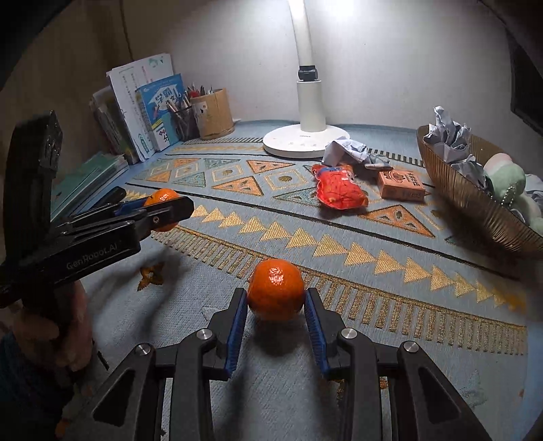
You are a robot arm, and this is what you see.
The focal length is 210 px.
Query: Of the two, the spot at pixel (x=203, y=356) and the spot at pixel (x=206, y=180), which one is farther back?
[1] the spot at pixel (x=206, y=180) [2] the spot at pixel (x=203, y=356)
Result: 1
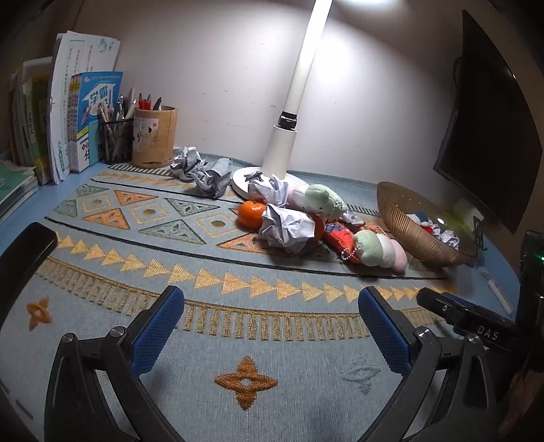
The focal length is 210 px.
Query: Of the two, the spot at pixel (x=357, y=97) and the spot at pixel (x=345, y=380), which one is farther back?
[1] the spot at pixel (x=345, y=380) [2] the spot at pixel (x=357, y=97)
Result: 2
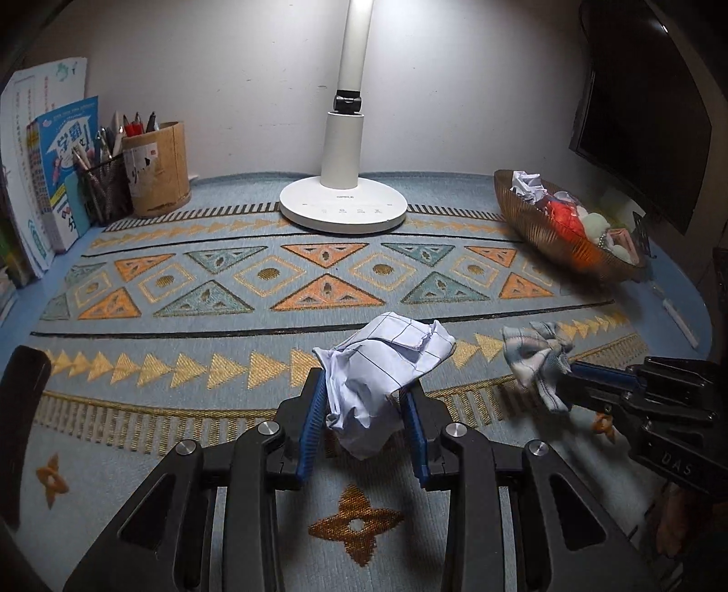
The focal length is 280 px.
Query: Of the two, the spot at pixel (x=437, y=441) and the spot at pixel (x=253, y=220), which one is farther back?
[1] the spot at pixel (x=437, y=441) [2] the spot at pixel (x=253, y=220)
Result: 2
